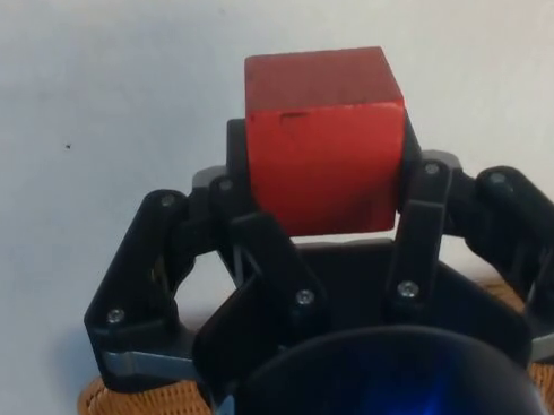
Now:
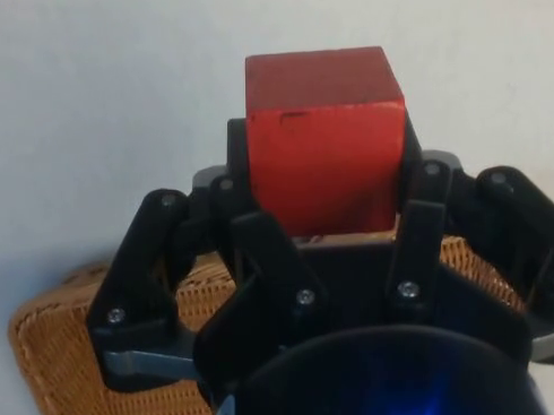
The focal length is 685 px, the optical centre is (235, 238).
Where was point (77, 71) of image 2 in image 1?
[158, 149]
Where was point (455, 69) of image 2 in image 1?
[552, 147]
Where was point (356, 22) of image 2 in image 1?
[450, 101]
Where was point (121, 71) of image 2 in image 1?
[202, 149]
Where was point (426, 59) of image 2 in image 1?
[522, 137]
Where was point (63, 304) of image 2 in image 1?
hidden
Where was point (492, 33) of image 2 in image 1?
out of view
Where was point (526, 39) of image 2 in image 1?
out of view
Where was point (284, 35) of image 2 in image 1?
hidden
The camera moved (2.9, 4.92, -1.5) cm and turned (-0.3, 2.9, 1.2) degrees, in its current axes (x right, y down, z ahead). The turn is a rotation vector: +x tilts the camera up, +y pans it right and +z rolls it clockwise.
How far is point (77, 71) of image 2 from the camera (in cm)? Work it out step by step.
In image 1: (158, 149)
Lens distortion: small
Without the rotation = (158, 149) rotated by (0.3, -2.9, -1.2) degrees = (121, 147)
Shift in y = 147 - 71 = 76 px
Pixels from centre = 147 - 238 = -91 px
Depth = (focal length · move down - pixels from centre · move ahead) / shift = (685 · 4.92 - (-91) · (-1.5)) / 76 = (3370.2 - 136.5) / 76 = 3233.7 / 76 = 42.5 cm
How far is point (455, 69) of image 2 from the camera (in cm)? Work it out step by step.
In image 1: (552, 147)
Lens distortion: small
Without the rotation = (552, 147) rotated by (0.3, -2.9, -1.2) degrees = (509, 139)
Shift in y = 139 - 69 = 70 px
Pixels from centre = 139 - 238 = -99 px
Depth = (focal length · move down - pixels from centre · move ahead) / shift = (685 · 4.92 - (-99) · (-1.5)) / 70 = (3370.2 - 148.5) / 70 = 3221.7 / 70 = 46.0 cm
